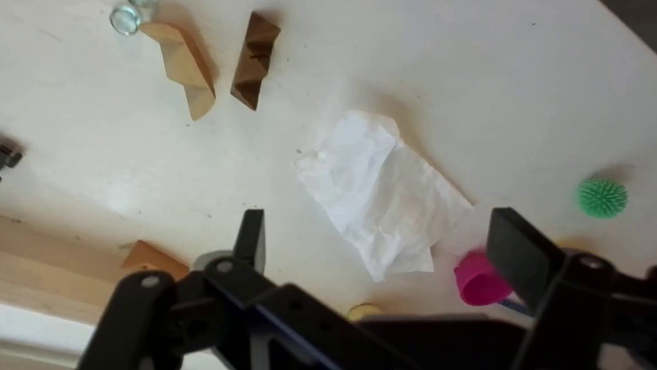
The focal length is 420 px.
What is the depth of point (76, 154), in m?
0.34
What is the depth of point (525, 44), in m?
0.32
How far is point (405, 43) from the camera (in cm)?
30.9
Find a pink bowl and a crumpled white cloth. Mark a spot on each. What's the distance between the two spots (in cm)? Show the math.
Pink bowl: pixel (474, 275), depth ≈ 42.0 cm
Crumpled white cloth: pixel (389, 198), depth ≈ 36.8 cm
Difference in the image plane ≈ 12.6 cm
Depth difference = 42.0 − 36.8 = 5.2 cm
Total distance = √(difference in the image plane² + depth difference²) = √(12.6² + 5.2²) = 13.6 cm
